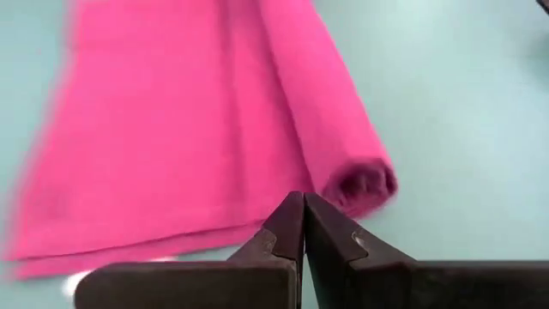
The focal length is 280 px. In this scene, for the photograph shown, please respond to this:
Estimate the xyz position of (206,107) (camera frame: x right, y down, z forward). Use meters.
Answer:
(-0.052, -0.036, 0.204)

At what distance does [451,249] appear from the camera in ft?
0.55

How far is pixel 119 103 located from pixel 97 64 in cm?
4.9

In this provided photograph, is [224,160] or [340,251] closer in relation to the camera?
[340,251]

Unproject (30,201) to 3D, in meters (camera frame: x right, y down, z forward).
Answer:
(-0.151, 0.027, 0.168)

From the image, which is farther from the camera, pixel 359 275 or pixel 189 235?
pixel 189 235

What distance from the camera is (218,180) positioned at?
17.7 centimetres

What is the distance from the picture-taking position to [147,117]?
198mm

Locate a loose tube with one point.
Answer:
(326, 129)

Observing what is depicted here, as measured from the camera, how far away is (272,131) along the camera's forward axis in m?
0.19

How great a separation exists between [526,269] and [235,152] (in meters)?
0.16

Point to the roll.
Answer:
[363,182]

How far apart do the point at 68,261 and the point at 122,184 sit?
50 mm

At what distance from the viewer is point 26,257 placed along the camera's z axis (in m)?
0.15

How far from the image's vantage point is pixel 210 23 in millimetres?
245

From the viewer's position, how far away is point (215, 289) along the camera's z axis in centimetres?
3.6

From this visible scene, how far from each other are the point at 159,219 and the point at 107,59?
0.15 metres

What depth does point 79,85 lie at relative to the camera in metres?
0.21
